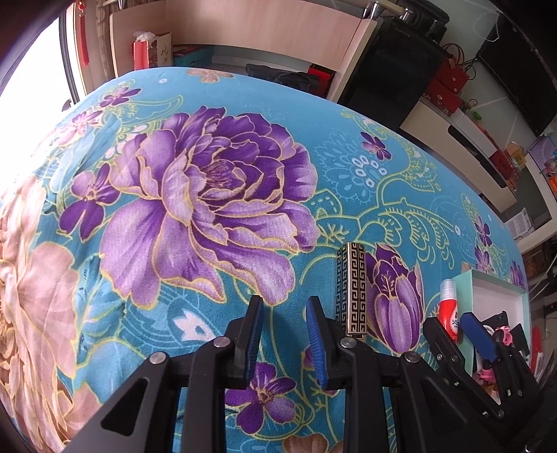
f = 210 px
Q: Estimate how far from the lens the spot at (268, 64) is. Measure in millimeters. A rough figure will do. Leave out the unit.
A: 1044
Q: distance from the spot at (438, 362) to the spot at (344, 225) in millimeters? A rough figure will do. Leave out the unit.
A: 137
Q: Which lies at the greater depth: the spot at (344, 225) or the spot at (320, 115)?
A: spot at (320, 115)
Q: How far is the spot at (268, 64) away from the spot at (264, 235) in millimeters? A rough figure will do. Leave out the unit.
A: 1499
